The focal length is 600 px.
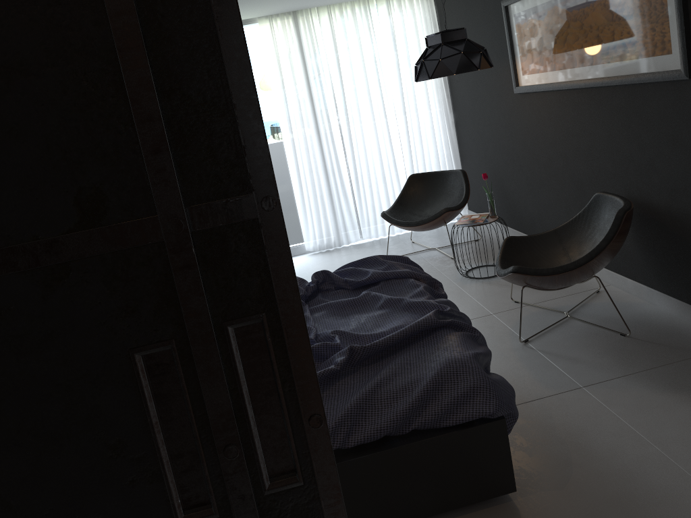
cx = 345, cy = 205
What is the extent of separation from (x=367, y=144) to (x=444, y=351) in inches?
165

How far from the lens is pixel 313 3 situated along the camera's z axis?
5.70 meters

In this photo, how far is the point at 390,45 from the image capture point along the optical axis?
6.23 meters

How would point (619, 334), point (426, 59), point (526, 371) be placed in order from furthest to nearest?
point (426, 59), point (619, 334), point (526, 371)

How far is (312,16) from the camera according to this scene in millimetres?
5985

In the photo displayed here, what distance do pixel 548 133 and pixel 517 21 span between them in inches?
34.9

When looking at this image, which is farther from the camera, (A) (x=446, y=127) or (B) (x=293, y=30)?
(A) (x=446, y=127)

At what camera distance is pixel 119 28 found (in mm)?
751

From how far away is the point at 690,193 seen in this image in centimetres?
309

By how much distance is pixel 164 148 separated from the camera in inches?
30.8

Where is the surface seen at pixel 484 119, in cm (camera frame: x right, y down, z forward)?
(130, -82, 560)

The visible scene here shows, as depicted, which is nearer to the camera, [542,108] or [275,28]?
[542,108]

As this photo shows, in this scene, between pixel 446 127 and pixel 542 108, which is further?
pixel 446 127

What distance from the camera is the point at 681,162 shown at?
10.2ft

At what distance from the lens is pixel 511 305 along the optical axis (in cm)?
401

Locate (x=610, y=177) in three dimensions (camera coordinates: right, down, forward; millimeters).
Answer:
(1678, -178, 3777)

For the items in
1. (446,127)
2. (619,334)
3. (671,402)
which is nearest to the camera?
(671,402)

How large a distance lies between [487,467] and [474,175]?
427 centimetres

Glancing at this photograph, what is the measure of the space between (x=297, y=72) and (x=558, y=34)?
2.85 metres

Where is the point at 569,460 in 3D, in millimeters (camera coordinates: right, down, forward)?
(891, 1012, 2368)

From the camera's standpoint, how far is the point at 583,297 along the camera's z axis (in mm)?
3900

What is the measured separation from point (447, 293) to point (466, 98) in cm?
232

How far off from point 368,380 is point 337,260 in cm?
366
